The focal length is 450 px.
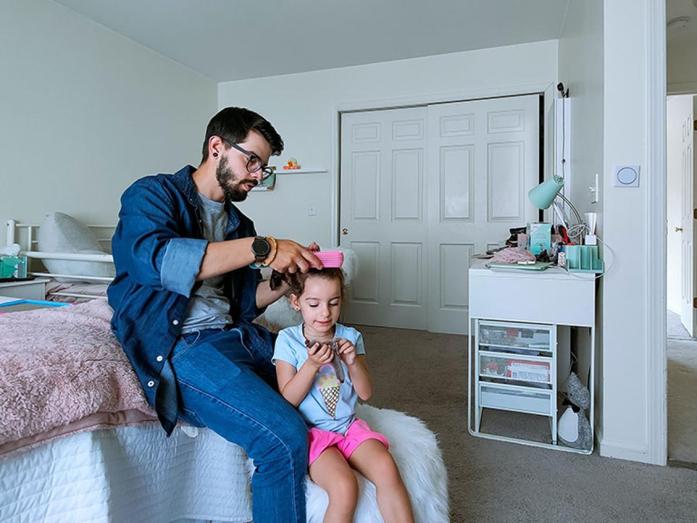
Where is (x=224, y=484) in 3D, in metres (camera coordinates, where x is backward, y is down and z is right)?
(-1.06, 0.53, -0.29)

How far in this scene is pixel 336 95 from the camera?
425cm

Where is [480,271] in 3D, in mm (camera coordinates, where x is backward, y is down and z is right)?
(-1949, 42, 579)

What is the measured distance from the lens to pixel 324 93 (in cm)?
429

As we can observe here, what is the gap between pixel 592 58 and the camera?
2080 millimetres

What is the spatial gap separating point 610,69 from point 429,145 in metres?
2.27

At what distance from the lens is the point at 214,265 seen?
1.00 m

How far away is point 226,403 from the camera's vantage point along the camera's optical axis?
96cm

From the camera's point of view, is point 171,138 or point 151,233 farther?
point 171,138

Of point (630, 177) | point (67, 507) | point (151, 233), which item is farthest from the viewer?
point (630, 177)

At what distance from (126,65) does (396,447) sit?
146 inches

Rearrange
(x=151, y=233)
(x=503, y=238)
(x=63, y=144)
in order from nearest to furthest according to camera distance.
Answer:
1. (x=151, y=233)
2. (x=63, y=144)
3. (x=503, y=238)

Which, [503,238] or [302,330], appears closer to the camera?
[302,330]

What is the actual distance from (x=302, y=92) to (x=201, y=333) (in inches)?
148

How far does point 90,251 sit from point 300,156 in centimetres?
225

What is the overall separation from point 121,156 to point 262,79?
170 centimetres

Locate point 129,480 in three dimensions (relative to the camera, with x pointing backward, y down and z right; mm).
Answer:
(-898, 441, -442)

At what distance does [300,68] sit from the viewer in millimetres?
4266

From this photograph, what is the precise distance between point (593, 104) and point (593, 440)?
57.9 inches

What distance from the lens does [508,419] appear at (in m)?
2.17

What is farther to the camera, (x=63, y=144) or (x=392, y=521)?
(x=63, y=144)

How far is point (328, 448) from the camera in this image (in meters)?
0.97

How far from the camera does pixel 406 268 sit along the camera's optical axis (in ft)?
13.5
